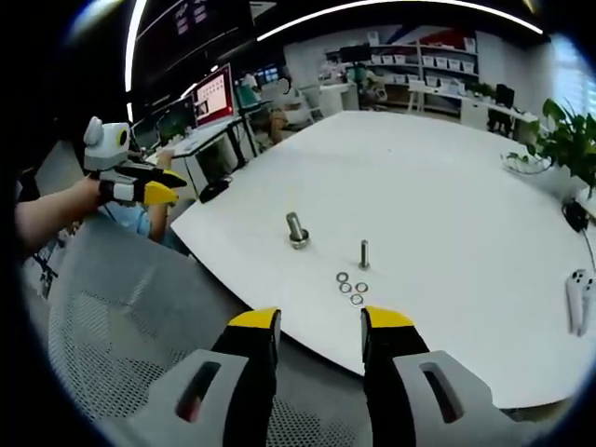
Input: Now find how far the white table at [447, 206] is from the upright stud at [364, 253]. Roughly is fine.
Output: Roughly 245mm
Input: what depth is the spot at pixel [318, 63] at
Roughly is fine.
Output: Roughly 4064mm
Input: Which is nearer in depth, the white table at [447, 206] or the upright stud at [364, 253]?
Output: The upright stud
Input: If you measured from the camera, would the spot at pixel [205, 240] or the spot at pixel [426, 97] be closer?
Output: The spot at pixel [205, 240]
Input: So how far away from us is the spot at pixel [385, 251] in this picture? Roughly is fine.
Output: Roughly 310mm
